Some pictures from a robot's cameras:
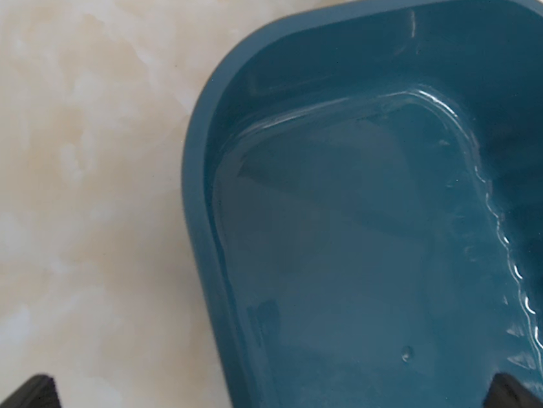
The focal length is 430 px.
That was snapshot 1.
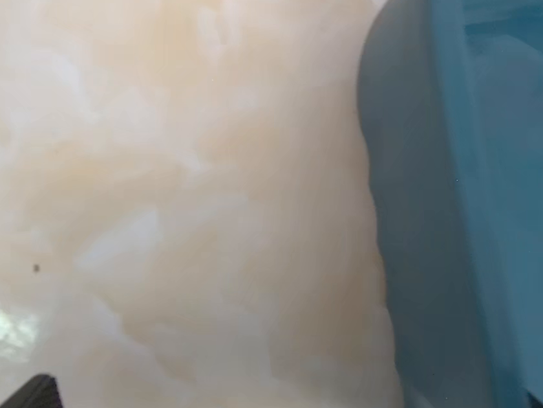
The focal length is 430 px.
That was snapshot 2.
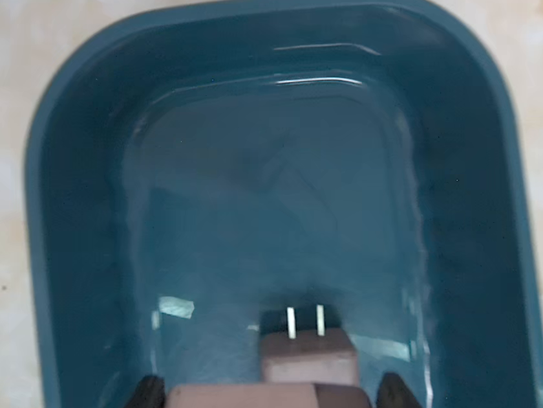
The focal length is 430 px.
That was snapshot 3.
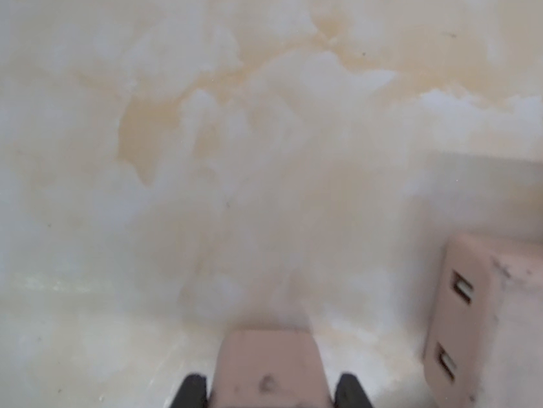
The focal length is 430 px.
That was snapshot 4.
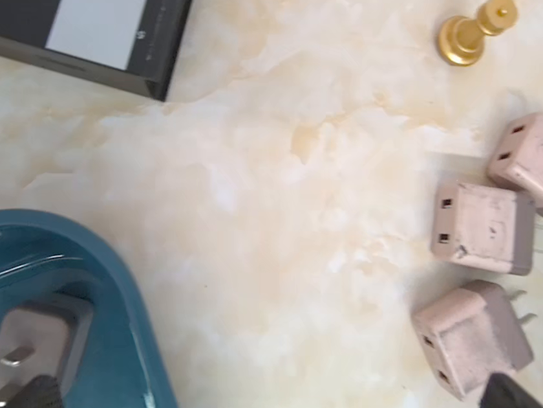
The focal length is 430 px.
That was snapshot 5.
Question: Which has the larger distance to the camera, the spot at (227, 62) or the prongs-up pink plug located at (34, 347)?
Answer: the spot at (227, 62)

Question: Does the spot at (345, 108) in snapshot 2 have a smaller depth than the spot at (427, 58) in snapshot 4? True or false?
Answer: false

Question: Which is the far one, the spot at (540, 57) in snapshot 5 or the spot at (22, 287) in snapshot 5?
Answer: the spot at (540, 57) in snapshot 5

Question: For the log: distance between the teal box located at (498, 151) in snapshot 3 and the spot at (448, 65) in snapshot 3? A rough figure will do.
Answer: ~3 cm

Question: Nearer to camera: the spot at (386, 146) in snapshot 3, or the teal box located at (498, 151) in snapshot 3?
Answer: the teal box located at (498, 151) in snapshot 3

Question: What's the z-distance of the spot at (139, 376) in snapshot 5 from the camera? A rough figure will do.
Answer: ~22 cm

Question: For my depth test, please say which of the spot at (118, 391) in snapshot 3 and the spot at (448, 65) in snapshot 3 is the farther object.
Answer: the spot at (118, 391) in snapshot 3

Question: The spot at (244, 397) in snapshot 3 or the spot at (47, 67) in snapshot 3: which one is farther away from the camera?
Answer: the spot at (47, 67) in snapshot 3

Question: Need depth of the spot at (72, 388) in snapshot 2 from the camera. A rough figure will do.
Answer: ~12 cm

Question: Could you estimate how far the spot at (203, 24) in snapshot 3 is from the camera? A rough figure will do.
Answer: ~14 cm

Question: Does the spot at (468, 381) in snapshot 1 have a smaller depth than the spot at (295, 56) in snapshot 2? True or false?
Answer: false

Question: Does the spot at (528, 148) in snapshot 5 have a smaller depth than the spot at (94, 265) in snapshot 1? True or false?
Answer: false

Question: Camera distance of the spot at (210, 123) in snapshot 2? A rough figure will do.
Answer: ~12 cm

